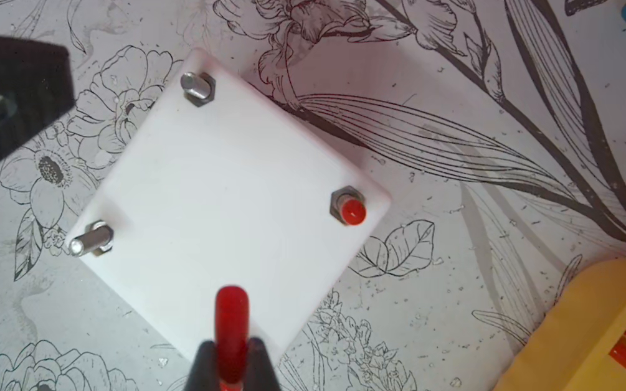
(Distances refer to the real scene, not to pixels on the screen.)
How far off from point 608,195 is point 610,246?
1.13 inches

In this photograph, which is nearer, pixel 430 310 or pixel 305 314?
pixel 305 314

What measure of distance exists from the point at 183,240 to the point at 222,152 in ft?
0.133

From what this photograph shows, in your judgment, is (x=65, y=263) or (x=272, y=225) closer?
(x=272, y=225)

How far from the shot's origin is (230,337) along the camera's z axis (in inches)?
3.76

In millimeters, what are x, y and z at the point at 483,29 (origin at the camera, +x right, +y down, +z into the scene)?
(108, -102, 290)

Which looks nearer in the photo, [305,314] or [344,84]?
[305,314]

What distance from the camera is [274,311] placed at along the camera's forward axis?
0.188 m

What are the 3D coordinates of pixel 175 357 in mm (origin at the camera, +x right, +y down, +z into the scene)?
(-99, 105, 302)

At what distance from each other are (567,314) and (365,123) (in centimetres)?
14.7

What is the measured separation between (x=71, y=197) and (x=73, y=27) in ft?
0.394

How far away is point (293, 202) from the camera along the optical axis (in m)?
0.184

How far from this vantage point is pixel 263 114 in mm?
180

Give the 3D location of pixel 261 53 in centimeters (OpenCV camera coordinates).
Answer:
(-3.6, -9.3, 28.4)

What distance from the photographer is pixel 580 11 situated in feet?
0.956

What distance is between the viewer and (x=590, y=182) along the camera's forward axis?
302 mm

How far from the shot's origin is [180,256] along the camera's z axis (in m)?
0.185

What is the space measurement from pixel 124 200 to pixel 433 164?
19.9cm

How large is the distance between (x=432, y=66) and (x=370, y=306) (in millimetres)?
153

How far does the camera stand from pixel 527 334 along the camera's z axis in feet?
1.008

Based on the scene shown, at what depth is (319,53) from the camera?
0.286 m
